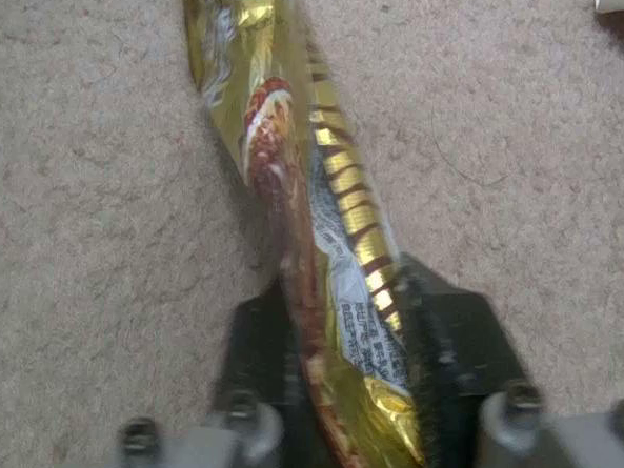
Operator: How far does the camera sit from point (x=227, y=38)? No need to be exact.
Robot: 5 in.
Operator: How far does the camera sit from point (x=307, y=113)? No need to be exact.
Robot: 5 in.
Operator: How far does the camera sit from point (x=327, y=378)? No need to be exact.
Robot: 4 in.
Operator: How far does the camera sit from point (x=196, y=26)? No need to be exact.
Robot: 6 in.
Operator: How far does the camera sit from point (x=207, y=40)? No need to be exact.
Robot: 5 in.
